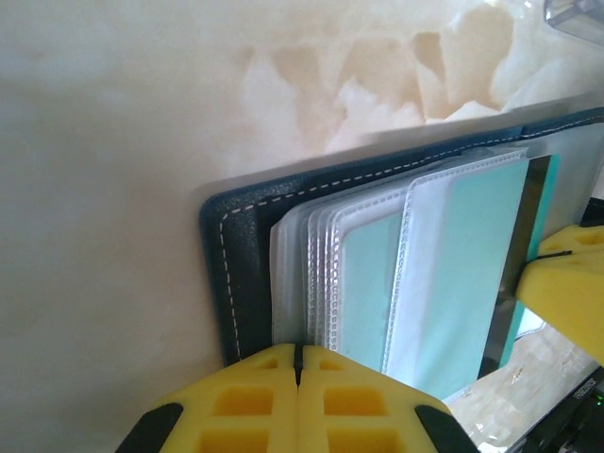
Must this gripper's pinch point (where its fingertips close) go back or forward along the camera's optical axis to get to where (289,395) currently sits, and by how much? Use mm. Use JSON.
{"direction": "back", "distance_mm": 28}

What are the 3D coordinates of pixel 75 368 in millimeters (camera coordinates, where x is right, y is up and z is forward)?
(-41, -26, 68)

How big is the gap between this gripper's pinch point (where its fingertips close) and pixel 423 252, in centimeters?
4.3

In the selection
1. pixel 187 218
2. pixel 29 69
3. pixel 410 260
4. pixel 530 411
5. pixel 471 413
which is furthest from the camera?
pixel 530 411

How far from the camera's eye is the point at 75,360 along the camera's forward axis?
6.7cm

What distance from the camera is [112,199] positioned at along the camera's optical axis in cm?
6.0

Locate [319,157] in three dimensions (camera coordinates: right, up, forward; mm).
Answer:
(5, 16, 81)

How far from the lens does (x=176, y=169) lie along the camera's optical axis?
0.212 feet

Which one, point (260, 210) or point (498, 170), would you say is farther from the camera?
point (498, 170)

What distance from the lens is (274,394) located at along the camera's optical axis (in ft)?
0.221

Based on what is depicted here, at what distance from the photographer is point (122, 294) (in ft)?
0.222

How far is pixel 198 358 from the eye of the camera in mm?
83

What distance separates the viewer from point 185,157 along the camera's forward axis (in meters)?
0.064

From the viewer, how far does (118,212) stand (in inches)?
2.43

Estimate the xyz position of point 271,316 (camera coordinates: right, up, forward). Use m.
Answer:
(-0.006, -0.020, 0.086)

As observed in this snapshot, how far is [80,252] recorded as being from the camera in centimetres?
6.1

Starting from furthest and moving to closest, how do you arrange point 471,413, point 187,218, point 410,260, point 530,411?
point 530,411 → point 471,413 → point 410,260 → point 187,218

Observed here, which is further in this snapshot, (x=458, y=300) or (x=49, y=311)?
(x=458, y=300)

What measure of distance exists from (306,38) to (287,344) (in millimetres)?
67

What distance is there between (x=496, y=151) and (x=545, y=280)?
2.07 inches

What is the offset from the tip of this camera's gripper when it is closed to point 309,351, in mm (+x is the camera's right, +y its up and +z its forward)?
(2, 6, -7)

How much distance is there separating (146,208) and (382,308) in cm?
6.0

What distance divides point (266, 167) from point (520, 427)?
1.095 feet

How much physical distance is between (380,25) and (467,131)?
4.6 cm

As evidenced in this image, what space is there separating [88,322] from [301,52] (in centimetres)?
6.3

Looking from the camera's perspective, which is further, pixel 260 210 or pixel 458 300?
pixel 458 300

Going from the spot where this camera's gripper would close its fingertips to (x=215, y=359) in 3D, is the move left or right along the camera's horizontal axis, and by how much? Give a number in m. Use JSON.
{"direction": "left", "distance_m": 0.019}
